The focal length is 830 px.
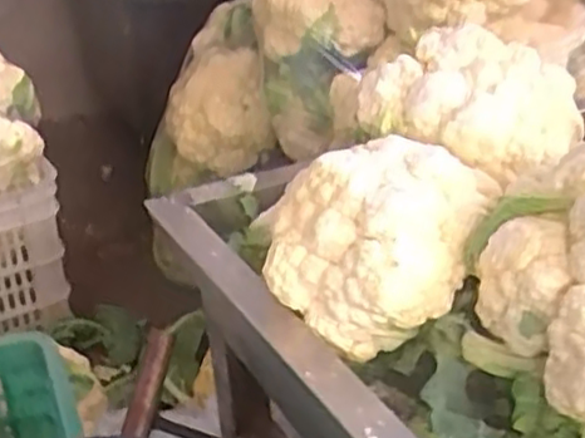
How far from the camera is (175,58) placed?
133.2 centimetres

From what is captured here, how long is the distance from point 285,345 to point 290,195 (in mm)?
108

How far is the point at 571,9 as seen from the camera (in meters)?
0.969

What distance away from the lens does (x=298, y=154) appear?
1170 mm

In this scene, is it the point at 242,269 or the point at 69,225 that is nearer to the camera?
the point at 242,269

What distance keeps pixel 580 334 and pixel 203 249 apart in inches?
11.80

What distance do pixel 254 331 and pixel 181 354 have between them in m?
0.847

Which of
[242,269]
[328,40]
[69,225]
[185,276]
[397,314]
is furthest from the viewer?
[69,225]

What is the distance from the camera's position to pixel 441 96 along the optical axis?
0.636 meters

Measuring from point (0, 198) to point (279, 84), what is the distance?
1.365 ft

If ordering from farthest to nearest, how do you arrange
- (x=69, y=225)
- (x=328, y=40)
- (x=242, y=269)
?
(x=69, y=225) → (x=328, y=40) → (x=242, y=269)

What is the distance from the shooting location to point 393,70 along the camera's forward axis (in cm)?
68.0

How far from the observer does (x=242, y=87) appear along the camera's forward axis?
1.285m

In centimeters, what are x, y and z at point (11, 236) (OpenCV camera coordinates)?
(-41.1, 2.6, 119.3)

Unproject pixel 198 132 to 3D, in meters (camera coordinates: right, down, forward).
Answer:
(-0.149, -0.137, 1.315)

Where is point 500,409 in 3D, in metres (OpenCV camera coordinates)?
(0.132, 0.122, 0.531)

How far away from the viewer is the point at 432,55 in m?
0.679

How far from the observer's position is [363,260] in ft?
1.629

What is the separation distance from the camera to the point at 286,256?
53.3 centimetres

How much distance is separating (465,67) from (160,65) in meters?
0.847

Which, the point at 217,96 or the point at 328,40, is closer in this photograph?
the point at 328,40

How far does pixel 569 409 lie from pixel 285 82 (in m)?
0.722

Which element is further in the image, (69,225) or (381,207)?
(69,225)
